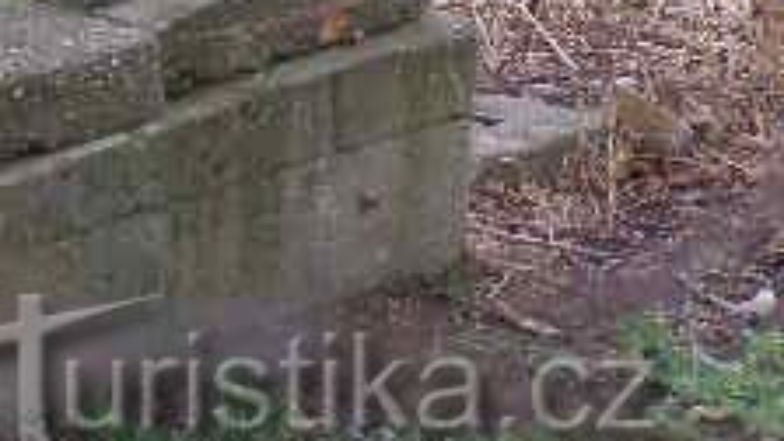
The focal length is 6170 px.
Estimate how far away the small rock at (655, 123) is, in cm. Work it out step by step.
Edge pixels: (608, 107), (691, 146)
Physical size ≈ 12.8 cm
Size in pixels = sqrt((691 - 608)^2 + (146 - 107)^2) = 92 px
Distance = focal length * physical size / size in pixels = 6170 * 12.8 / 92 = 858.4 cm
